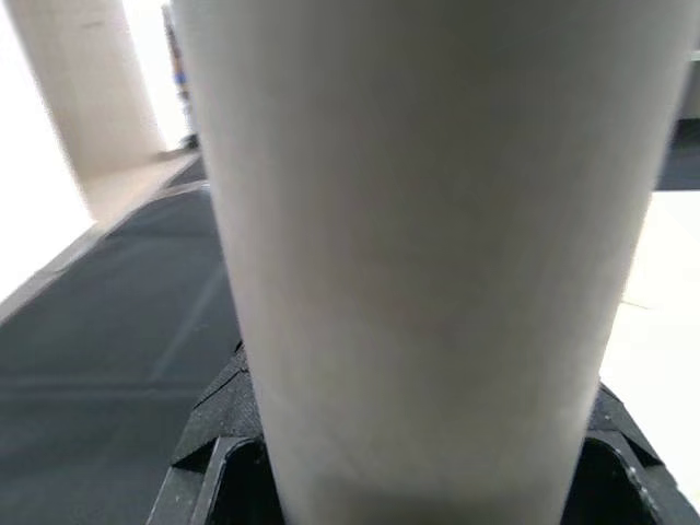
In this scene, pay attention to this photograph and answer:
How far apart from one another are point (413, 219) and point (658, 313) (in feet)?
0.92

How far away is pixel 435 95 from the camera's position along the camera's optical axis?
0.121 feet

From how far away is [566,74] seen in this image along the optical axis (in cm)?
3.7

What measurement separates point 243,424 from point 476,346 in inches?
1.43

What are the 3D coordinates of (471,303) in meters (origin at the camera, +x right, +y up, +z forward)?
(0.012, -0.005, 0.045)

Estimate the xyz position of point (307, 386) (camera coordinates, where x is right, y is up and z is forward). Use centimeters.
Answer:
(-0.5, -1.6, 5.2)

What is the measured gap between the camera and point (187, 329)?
0.32m

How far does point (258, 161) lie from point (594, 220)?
0.03m

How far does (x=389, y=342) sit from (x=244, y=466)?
0.03m

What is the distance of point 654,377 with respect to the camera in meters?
0.22

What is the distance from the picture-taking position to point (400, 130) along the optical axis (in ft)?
0.12

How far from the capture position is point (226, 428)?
0.206 feet

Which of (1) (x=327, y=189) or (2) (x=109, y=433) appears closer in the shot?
(1) (x=327, y=189)

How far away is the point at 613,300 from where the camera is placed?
2.01 inches

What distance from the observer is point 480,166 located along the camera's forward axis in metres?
0.04

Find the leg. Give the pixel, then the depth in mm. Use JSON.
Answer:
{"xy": [417, 251], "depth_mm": 42}

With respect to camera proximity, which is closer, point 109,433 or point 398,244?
point 398,244
